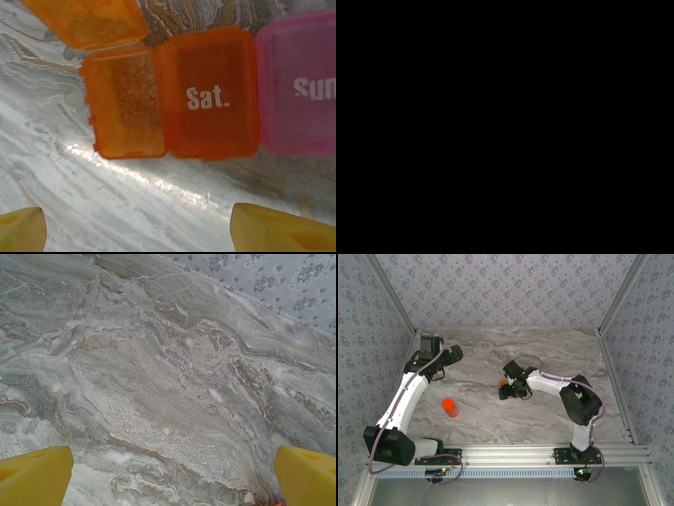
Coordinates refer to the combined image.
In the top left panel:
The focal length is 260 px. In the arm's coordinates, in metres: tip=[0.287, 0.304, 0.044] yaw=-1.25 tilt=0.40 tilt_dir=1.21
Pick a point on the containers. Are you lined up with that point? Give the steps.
Containers: at (207, 93)
Spot straight below the gripper: (155, 187)
Error right in the picture ≈ 0.023 m
Error up in the picture ≈ 0.045 m
Picture right, in the arm's axes = (cos(yaw), sin(yaw)) = (cos(-1.25), sin(-1.25)) = (0.315, -0.949)
Picture up, in the arm's axes = (-sin(yaw), cos(yaw)) = (0.949, 0.315)
Move = error right × picture right + error up × picture up = 0.023 × (0.315, -0.949) + 0.045 × (0.949, 0.315) = (0.050, -0.008) m
New position = tip + move = (0.287, 0.304) + (0.050, -0.008) = (0.337, 0.296) m
Length of the move = √(0.050² + (-0.008)²) = 0.051 m
Lined up (within 0.02 m)? 0.051 ≥ 0.02, so no
